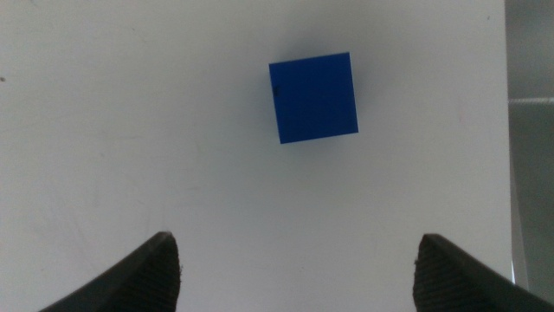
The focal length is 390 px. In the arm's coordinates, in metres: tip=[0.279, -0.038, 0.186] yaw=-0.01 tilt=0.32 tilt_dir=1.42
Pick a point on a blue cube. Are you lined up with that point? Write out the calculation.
Blue cube: pixel (313, 96)
Going straight down, the gripper lands at: (274, 191)
Gap right in the image ≈ 0.021 m
Gap up in the image ≈ 0.064 m
Image right, in the arm's axes = (cos(yaw), sin(yaw)) = (cos(-0.01), sin(-0.01)) = (1.000, -0.010)
Image up, in the arm's axes = (-sin(yaw), cos(yaw)) = (0.010, 1.000)
Move = gap right × image right + gap up × image up = 0.021 × (1.000, -0.010) + 0.064 × (0.010, 1.000) = (0.022, 0.064) m
Target = tip + move = (0.279, -0.038) + (0.022, 0.064) = (0.301, 0.026) m
Length of the move = √(0.022² + 0.064²) = 0.068 m
Lined up (within 0.02 m)? 0.068 ≥ 0.02, so no
